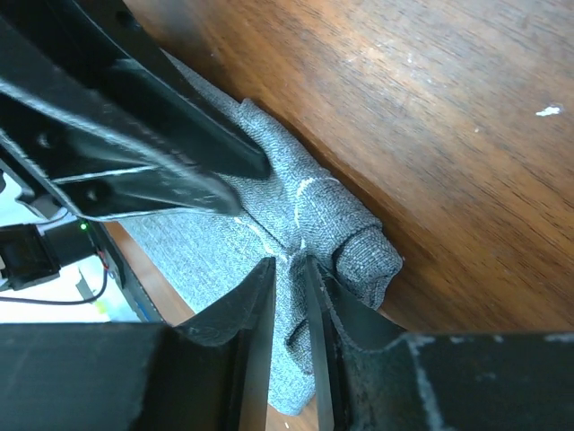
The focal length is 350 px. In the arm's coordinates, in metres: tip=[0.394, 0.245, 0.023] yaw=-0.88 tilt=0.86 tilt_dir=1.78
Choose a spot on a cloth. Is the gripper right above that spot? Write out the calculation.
Cloth: at (300, 213)
Going straight down, the gripper lands at: (290, 263)
Error right in the picture ~ 0.005 m
Error up in the picture ~ 0.027 m
Picture right, in the arm's axes = (cos(yaw), sin(yaw)) = (cos(-0.88), sin(-0.88)) = (0.637, -0.771)
Picture up, in the arm's axes = (-sin(yaw), cos(yaw)) = (0.771, 0.637)
Move = error right * picture right + error up * picture up = 0.005 * (0.637, -0.771) + 0.027 * (0.771, 0.637) = (0.024, 0.013) m
Goal = tip + move = (0.394, 0.245) + (0.024, 0.013) = (0.418, 0.258) m
Distance to move = sqrt(0.024**2 + 0.013**2) = 0.027 m
Lined up (within 0.02 m)? 0.027 >= 0.02, so no
